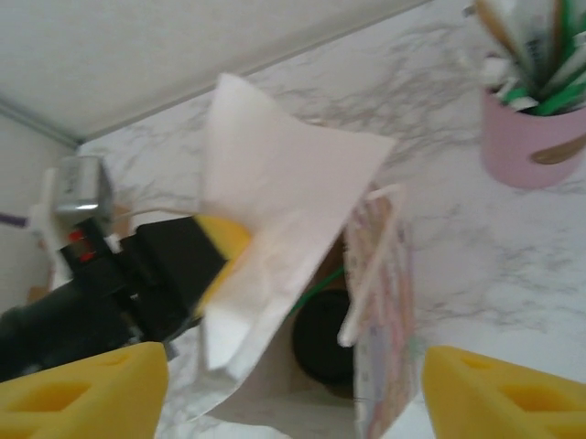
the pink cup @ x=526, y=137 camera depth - 0.32m.
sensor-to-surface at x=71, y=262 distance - 0.18m.
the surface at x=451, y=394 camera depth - 0.08m.
